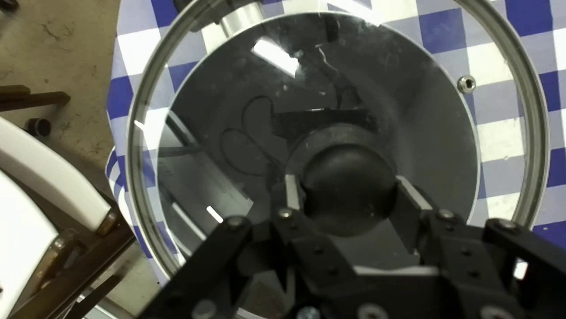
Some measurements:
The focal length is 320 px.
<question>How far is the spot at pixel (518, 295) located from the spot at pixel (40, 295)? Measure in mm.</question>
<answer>683 mm</answer>
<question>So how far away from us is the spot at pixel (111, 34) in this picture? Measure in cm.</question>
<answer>109.6 cm</answer>
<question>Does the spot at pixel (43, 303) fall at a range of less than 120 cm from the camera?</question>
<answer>Yep</answer>
